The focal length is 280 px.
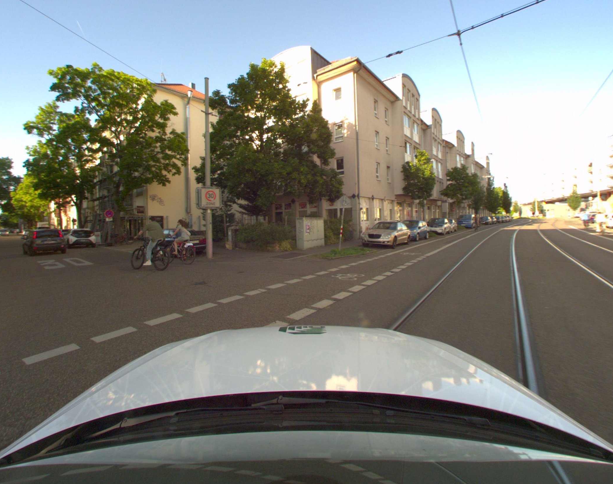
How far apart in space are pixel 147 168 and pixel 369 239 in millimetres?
17707

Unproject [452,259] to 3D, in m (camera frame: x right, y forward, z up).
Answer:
(5.19, 10.40, -0.57)

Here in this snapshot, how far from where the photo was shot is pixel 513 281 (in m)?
6.83

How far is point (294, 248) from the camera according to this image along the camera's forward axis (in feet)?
48.4

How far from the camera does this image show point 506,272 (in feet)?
25.7

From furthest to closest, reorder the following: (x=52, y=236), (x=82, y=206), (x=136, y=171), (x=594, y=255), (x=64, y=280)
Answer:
(x=82, y=206), (x=136, y=171), (x=52, y=236), (x=594, y=255), (x=64, y=280)

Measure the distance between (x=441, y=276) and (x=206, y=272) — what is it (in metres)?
6.81

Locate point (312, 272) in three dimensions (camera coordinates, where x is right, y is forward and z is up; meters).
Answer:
(0.17, 8.52, -0.86)

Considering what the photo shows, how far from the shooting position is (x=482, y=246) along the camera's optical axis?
14128 millimetres

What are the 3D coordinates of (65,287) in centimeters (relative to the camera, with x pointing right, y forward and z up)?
(-622, 727, -114)

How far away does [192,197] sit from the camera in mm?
28578

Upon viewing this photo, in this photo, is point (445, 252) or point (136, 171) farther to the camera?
point (136, 171)

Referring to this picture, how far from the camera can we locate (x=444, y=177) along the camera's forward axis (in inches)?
1575

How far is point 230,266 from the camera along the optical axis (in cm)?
1027

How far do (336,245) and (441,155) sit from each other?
103 ft

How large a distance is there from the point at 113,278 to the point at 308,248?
8967 millimetres

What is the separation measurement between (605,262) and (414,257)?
17.4 feet

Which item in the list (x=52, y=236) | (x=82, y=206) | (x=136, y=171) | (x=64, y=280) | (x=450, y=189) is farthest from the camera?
(x=82, y=206)

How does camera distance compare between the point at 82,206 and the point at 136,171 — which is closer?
the point at 136,171

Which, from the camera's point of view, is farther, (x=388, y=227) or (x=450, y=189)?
(x=450, y=189)

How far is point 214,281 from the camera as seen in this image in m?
7.61

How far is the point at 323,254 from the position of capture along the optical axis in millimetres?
13005

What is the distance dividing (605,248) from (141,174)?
1125 inches
